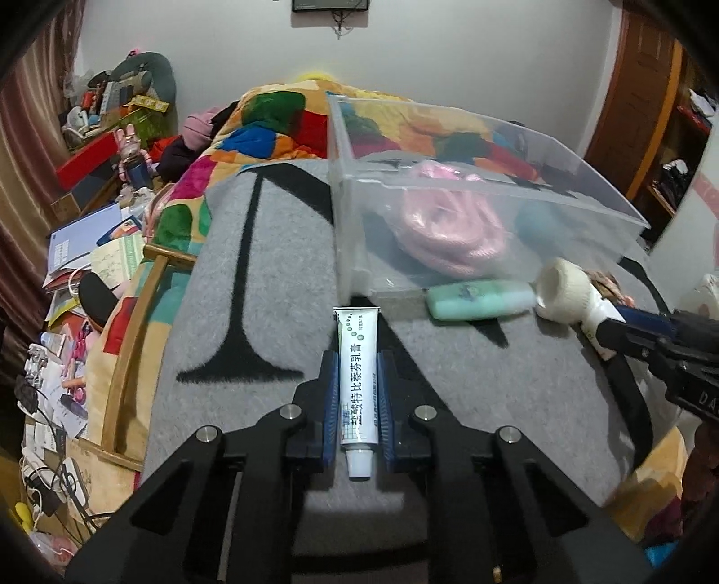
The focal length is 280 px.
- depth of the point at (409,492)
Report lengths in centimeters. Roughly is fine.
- 9 centimeters
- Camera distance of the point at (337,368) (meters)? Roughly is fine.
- 0.11 meters
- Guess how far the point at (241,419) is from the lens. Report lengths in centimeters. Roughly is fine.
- 11 centimeters
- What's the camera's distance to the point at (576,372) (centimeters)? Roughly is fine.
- 13 centimeters
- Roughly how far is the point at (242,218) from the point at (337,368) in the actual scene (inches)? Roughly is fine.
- 6 inches
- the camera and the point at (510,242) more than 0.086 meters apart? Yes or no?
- yes
